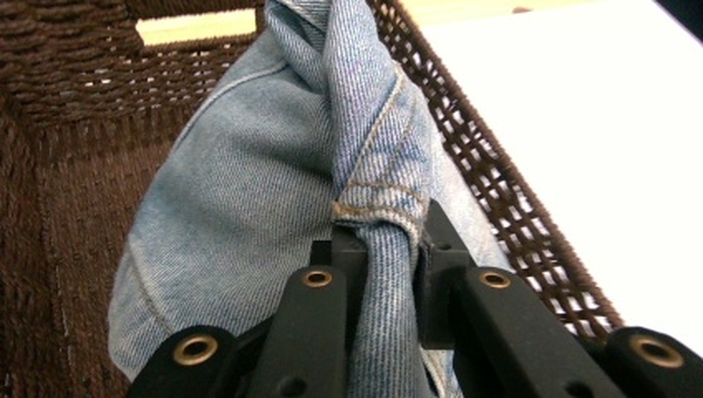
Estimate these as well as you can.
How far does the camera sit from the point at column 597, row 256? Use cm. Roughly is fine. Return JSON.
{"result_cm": 33}
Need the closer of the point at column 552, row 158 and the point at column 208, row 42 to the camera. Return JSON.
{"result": "point at column 208, row 42"}
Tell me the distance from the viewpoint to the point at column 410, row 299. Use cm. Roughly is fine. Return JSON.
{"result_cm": 8}
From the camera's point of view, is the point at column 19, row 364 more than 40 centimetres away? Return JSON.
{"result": false}
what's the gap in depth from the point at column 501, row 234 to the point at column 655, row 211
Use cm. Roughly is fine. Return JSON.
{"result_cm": 16}
